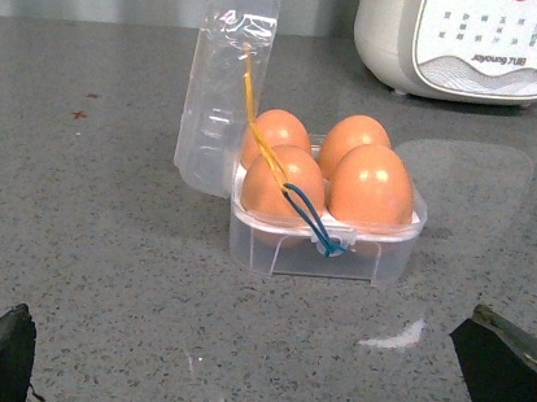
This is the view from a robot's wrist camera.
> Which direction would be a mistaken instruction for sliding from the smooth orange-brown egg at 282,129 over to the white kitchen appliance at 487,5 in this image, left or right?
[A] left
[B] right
A
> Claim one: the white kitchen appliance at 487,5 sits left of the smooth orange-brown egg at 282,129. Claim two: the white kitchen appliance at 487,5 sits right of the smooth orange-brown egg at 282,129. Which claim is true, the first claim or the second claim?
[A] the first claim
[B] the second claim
B
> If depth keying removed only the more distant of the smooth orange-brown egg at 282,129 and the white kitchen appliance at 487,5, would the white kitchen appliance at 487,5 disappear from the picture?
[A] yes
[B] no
A
